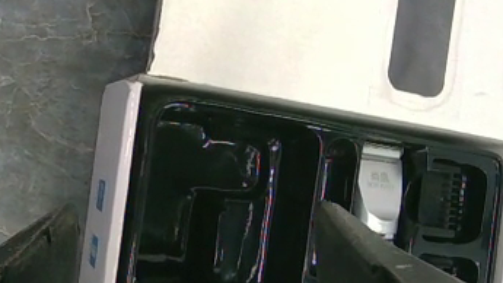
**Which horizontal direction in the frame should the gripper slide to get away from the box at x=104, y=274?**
right

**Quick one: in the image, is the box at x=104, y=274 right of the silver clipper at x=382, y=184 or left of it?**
left

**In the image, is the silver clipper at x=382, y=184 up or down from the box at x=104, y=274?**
up

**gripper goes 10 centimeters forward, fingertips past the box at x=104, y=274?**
yes

